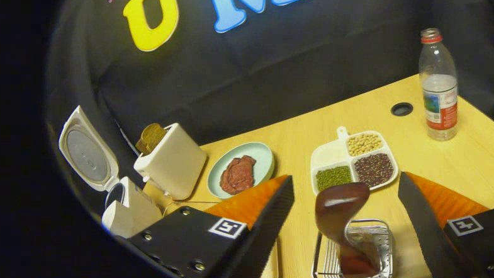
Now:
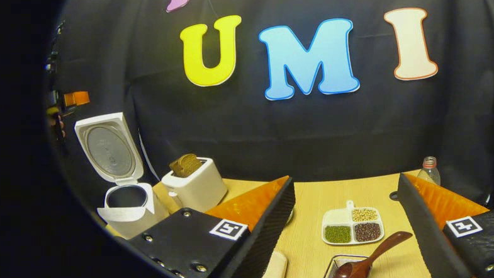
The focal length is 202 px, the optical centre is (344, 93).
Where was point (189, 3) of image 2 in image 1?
out of view
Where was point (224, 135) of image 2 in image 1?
[189, 93]
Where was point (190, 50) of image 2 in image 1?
[135, 20]
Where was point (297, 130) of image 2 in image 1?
[261, 58]
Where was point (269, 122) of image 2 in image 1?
[229, 59]
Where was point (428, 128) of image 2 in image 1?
[417, 25]
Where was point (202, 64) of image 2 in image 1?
[148, 28]
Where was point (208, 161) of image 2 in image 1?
[173, 127]
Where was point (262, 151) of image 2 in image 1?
[231, 97]
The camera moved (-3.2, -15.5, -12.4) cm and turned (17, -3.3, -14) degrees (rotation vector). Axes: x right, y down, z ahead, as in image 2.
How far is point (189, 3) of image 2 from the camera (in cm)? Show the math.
In image 1: out of view, so can't triangulate
Depth by eye ≈ 64.9 cm
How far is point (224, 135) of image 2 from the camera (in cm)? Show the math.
In image 1: (189, 93)
Lens distortion: too large to triangulate
Depth by eye ≈ 71.4 cm
